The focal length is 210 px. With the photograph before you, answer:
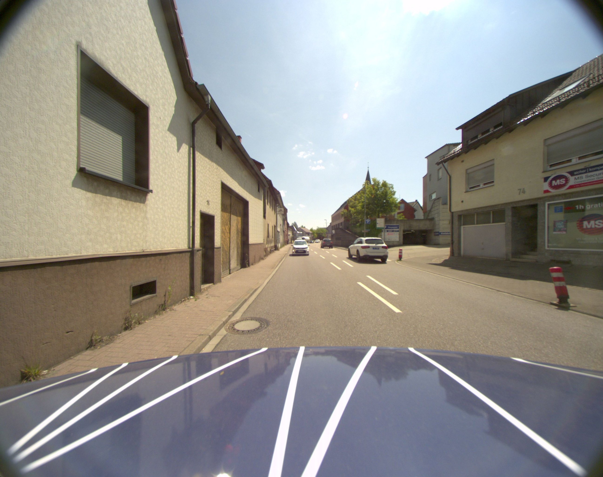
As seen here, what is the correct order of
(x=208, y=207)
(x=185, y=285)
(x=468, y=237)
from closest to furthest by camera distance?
(x=185, y=285)
(x=208, y=207)
(x=468, y=237)

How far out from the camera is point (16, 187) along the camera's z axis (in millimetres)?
2057

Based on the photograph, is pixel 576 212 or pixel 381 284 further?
pixel 576 212

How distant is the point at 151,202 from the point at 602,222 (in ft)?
49.4

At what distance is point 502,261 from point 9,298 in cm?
1727

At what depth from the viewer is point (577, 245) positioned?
8845 mm

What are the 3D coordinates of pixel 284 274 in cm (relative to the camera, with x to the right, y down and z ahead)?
(-89, 160, 1025)

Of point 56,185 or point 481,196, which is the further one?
point 481,196

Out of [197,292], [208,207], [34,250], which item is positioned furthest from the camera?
[208,207]

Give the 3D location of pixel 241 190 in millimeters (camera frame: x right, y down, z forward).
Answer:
(-2799, -2291, 9613)

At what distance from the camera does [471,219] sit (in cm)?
1480

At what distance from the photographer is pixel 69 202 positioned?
254 cm

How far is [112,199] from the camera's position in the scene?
3114 mm

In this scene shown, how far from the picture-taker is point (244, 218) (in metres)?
10.9

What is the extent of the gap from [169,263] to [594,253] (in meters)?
14.9

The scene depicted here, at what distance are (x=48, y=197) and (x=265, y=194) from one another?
14.4m

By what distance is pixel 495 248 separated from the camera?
1242 centimetres

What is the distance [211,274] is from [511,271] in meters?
13.1

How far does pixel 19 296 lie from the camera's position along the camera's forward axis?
6.71 ft

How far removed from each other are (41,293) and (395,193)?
1355 inches

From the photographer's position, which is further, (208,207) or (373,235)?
(373,235)

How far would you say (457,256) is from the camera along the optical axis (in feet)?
48.5

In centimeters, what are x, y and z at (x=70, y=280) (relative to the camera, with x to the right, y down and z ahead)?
(-274, 47, 250)
